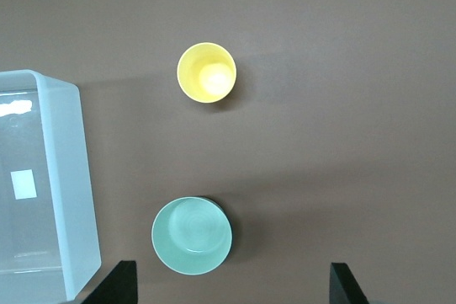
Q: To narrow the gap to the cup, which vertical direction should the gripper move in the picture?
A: Up.
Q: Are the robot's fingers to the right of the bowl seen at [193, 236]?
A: Yes.
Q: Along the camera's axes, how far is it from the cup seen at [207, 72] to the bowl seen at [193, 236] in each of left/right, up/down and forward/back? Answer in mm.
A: Left by 30 mm, then down by 255 mm, then forward by 46 mm.
